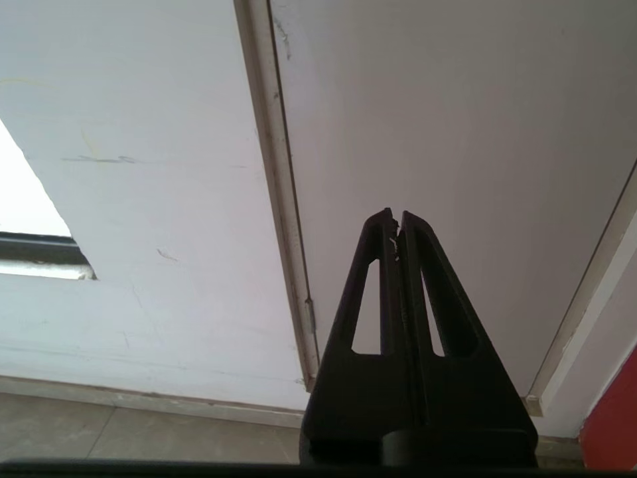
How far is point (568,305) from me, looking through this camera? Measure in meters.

0.765 meters

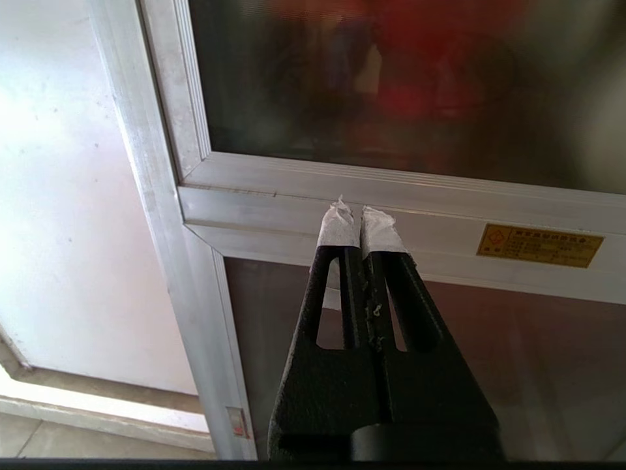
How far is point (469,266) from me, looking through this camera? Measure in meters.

0.345 meters

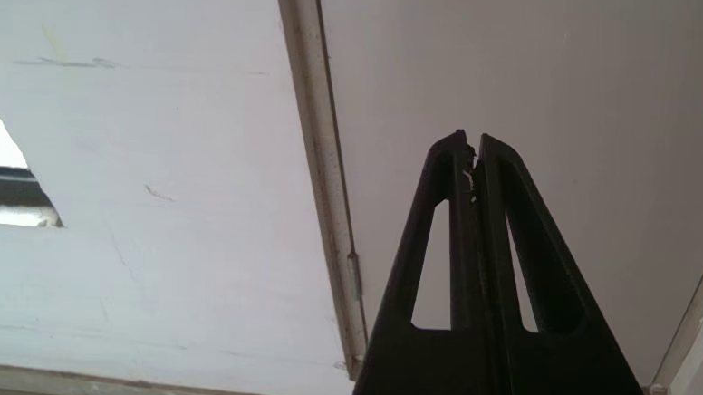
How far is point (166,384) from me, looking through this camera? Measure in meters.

1.236 meters

